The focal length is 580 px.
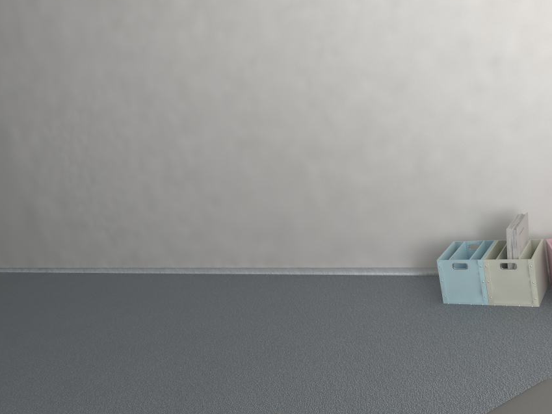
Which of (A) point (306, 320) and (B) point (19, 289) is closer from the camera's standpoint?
(A) point (306, 320)

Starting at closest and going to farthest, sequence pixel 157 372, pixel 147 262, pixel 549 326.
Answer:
1. pixel 549 326
2. pixel 157 372
3. pixel 147 262

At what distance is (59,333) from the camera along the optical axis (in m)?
3.06

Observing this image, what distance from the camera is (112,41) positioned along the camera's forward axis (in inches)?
138

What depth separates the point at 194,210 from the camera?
3537 millimetres

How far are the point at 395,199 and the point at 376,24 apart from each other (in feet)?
2.68

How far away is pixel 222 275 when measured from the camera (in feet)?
11.4

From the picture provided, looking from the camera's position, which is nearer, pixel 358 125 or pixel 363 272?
pixel 358 125

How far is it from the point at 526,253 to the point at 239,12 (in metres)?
1.80

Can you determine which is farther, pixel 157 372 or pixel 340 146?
pixel 340 146

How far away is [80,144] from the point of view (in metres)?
3.94

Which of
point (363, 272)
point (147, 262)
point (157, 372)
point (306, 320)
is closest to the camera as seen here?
point (157, 372)

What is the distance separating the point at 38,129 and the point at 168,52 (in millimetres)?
1433

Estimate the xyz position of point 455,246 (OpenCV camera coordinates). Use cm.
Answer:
(80, 18, 259)

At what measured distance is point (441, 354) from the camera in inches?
79.8

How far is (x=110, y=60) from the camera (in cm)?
357

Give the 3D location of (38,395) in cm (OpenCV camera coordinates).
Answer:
(-99, 78, 237)

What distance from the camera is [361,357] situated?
6.97ft

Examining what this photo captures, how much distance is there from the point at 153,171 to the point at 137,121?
33 cm

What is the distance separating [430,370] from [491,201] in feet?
3.10

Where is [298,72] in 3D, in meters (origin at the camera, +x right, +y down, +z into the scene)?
(0.11, -0.67, 2.89)

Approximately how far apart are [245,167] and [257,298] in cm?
75

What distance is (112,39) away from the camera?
351 centimetres
